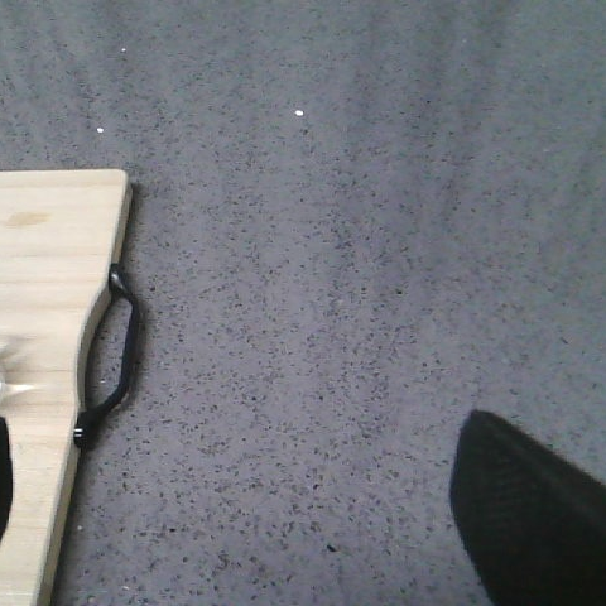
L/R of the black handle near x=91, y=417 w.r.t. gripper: left
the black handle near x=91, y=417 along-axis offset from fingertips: 17 cm
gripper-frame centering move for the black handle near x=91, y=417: left: 7 cm, down: 10 cm
